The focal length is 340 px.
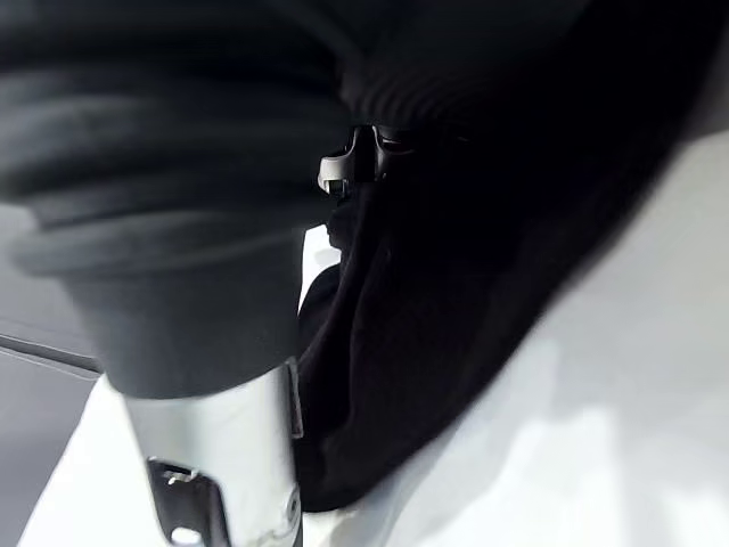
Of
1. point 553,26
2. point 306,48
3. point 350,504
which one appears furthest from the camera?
point 350,504

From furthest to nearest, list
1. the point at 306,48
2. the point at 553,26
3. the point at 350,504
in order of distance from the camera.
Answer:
the point at 350,504, the point at 553,26, the point at 306,48

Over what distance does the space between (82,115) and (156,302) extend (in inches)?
0.87

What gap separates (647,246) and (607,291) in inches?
0.43

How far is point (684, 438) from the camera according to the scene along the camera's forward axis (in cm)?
5.4

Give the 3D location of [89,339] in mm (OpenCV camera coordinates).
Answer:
(-38, 7, 49)

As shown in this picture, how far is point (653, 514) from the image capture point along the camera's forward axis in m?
0.053

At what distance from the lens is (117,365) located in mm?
48

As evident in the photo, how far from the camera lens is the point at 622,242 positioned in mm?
70

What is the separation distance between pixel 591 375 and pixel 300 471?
0.071 metres

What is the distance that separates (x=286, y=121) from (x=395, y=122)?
3.6cm

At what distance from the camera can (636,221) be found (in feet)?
0.228

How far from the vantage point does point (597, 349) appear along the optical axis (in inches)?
2.64

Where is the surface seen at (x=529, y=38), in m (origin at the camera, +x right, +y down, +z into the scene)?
(0.031, -0.045, 0.062)

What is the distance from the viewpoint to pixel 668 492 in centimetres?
5.3

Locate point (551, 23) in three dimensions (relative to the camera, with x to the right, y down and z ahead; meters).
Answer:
(0.035, -0.047, 0.061)

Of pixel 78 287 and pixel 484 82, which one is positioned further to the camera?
pixel 484 82

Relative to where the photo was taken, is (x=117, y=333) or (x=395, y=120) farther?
(x=395, y=120)

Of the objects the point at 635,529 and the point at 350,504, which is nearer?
the point at 635,529

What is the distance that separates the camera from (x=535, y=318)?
7.8cm

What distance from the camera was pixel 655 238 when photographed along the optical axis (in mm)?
67

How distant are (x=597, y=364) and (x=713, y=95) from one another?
2.29 inches

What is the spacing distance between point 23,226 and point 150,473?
0.129ft
